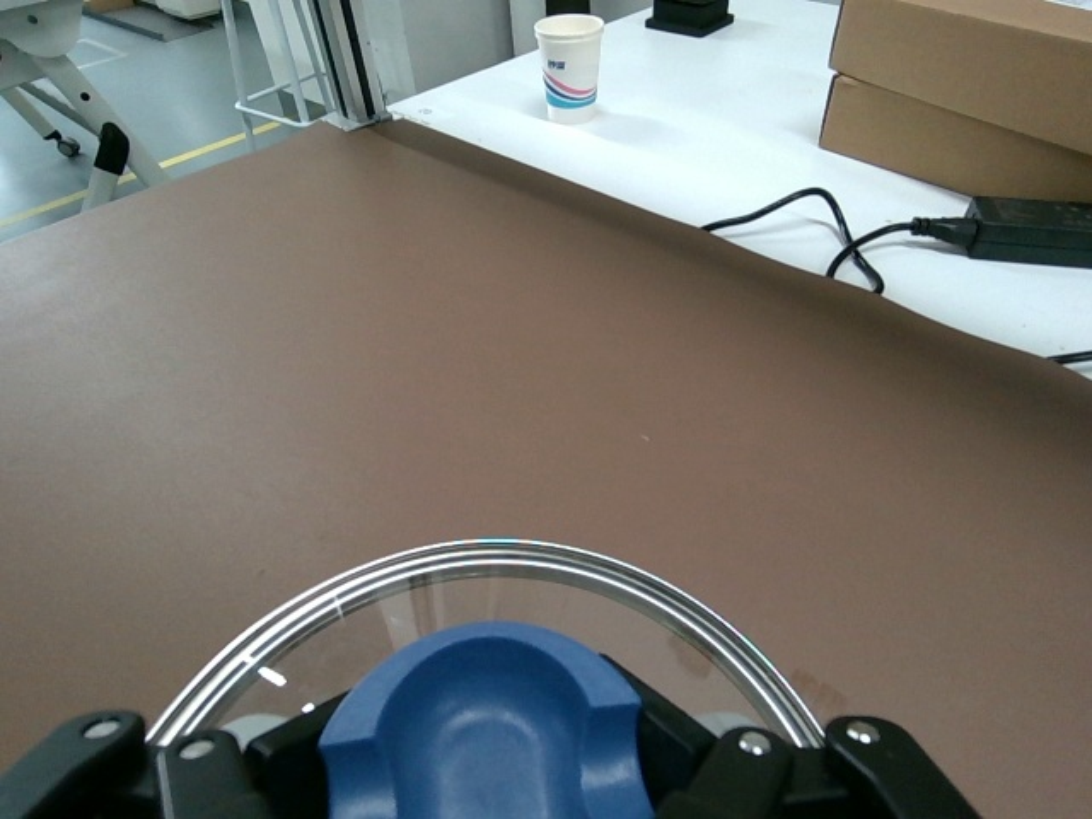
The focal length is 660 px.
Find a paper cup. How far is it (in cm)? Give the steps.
Pixel: (570, 38)
Opposite edges: (543, 69), (598, 69)
Size in pixels = 598 − 543 = 55 px
Physical size ≈ 5.7 cm
Depth = focal length × physical size / size in pixels = 660 × 5.7 / 55 = 68.4 cm
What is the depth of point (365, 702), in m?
0.120
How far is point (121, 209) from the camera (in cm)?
58.5
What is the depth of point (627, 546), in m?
0.322
